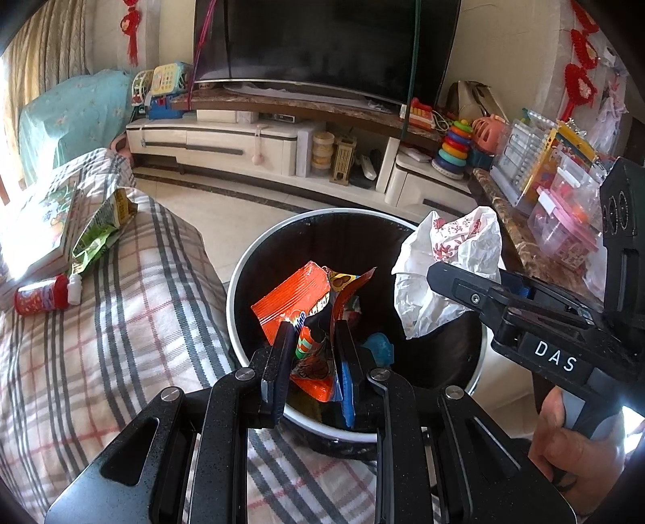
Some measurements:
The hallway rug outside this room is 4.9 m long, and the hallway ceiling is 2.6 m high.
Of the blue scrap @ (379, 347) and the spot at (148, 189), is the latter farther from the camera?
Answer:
yes
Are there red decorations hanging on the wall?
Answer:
Yes, red decorations hang on the wall at both sides of the screen.
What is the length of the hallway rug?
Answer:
4.9 m
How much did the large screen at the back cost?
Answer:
I can't tell its price from the photo.
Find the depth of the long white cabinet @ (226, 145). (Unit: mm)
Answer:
about 1006 mm
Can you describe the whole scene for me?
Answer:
Two black grippers are at work in a living room, over a round bin with a dark lining. One is at an orange wrapper and the other, marked DAS and held by a hand, is at a crumpled white wrapper with red print. Around them are a plaid cloth, a low white cabinet under a large dark screen, and assorted toys and containers.
